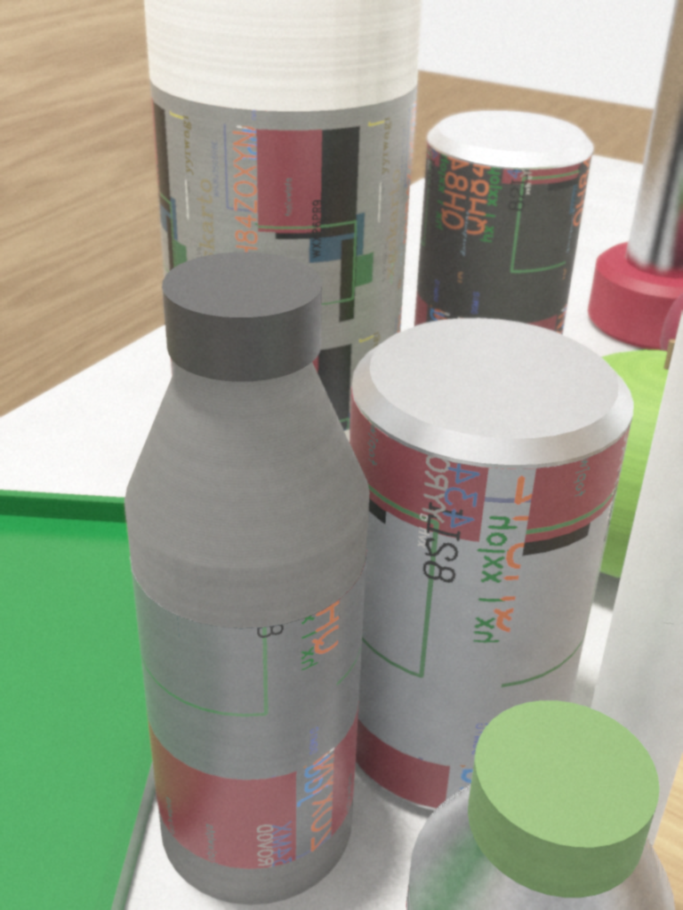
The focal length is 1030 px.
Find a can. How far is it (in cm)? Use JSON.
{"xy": [501, 218], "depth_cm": 39.6}
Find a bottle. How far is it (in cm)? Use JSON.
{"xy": [249, 584], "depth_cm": 20.1}
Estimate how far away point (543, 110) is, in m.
4.434
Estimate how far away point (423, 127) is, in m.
4.166
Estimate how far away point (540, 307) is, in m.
0.421
